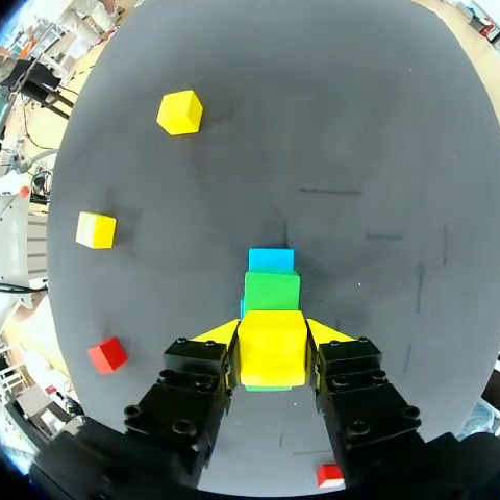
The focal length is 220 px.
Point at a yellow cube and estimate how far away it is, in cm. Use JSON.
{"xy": [97, 228], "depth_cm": 14.8}
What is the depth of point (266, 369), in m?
0.084
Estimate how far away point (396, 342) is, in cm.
17.2
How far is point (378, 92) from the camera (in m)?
0.172
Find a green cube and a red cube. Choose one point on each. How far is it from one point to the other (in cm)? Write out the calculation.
Green cube: at (268, 292), depth ~ 11.6 cm
Red cube: at (108, 356), depth ~ 14.9 cm
Gap in the image plane ~ 18.9 cm
Depth gap = 14.9 - 11.6 = 3.3 cm
Total distance = sqrt(gap in the image plane**2 + depth gap**2) = sqrt(18.9**2 + 3.3**2) = 19.2 cm
